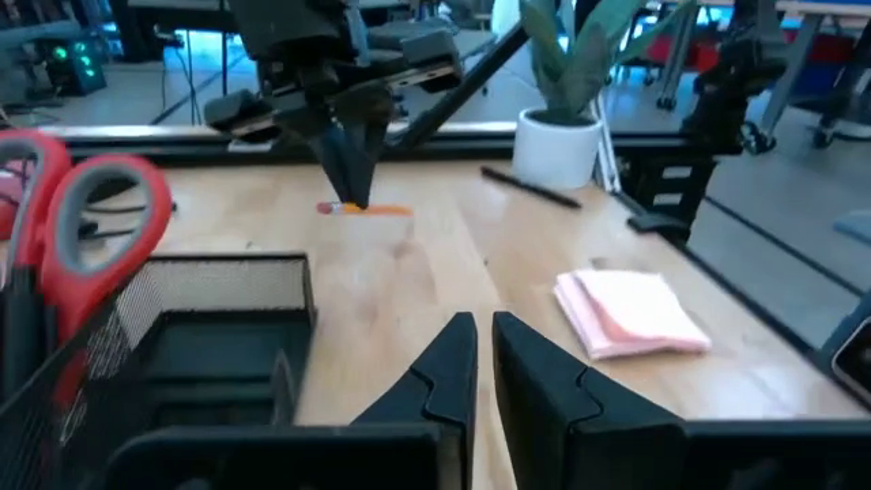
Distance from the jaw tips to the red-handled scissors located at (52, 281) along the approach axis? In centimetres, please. Around 3.9 centimetres.
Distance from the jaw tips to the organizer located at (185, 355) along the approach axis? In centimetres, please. Around 13.3 centimetres.
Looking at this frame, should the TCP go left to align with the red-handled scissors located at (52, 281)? Yes.
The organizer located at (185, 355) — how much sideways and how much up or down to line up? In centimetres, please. 16.6 centimetres left and 9.8 centimetres down.
